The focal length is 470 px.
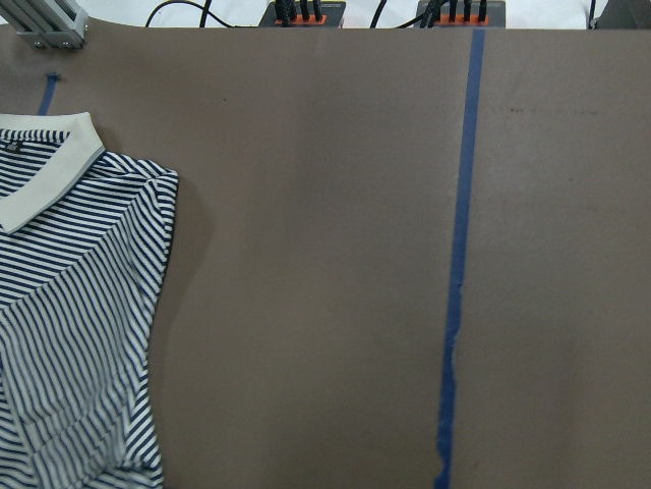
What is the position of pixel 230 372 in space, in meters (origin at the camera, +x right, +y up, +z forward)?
(-0.072, -0.097, 0.352)

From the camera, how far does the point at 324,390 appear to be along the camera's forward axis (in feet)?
1.104

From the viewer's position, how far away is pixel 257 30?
1.445 ft

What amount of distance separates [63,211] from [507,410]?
1.293 feet

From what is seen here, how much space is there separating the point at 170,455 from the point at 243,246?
0.538 ft

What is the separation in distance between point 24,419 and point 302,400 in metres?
0.220

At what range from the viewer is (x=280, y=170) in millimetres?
395

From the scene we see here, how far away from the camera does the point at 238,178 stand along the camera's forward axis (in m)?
0.400

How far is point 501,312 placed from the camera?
0.332 meters

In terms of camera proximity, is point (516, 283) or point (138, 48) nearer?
point (516, 283)

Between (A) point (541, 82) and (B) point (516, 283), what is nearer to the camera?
(B) point (516, 283)

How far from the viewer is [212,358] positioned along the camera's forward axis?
358mm

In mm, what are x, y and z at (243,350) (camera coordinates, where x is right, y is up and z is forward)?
(-63, -82, 356)

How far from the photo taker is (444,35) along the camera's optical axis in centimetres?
40.5

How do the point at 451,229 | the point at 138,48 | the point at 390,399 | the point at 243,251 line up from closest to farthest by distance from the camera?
1. the point at 390,399
2. the point at 451,229
3. the point at 243,251
4. the point at 138,48

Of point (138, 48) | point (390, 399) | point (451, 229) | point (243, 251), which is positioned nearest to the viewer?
point (390, 399)

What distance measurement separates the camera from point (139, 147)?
427mm

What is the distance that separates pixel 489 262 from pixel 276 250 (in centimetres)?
16.3

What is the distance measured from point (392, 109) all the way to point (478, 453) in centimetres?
26.7

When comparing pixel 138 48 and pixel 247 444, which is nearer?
pixel 247 444

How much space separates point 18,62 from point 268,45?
0.266 m

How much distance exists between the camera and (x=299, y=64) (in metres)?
0.422

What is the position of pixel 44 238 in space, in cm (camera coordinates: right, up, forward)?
(-24.9, 0.4, 41.3)
